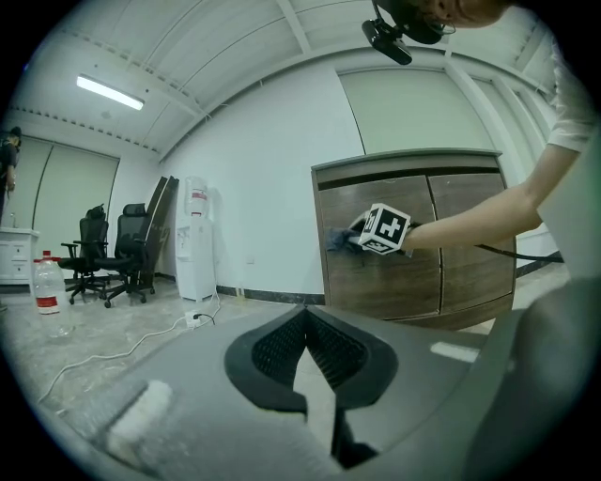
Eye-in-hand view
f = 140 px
**What is the range offset of the point at (199, 266) behind the point at (362, 295), in centimeters?**
76.8cm

**Is the point at (277, 114) at less than 54cm from the camera? Write 1 for yes and 0 for no.**
0

**Can you estimate how far the point at (223, 266) is from the point at (199, 266), in centimeters?**
24.5cm

**For the log: distance between the point at (342, 186) and the point at (344, 109), in centimeters?**
110.6cm

**Is the point at (342, 186) set back farther from the camera than the point at (278, 139)? Write 1 for yes and 0 for no.**
0

**which one closer to camera, the point at (223, 266) or the point at (344, 109)?**
the point at (344, 109)

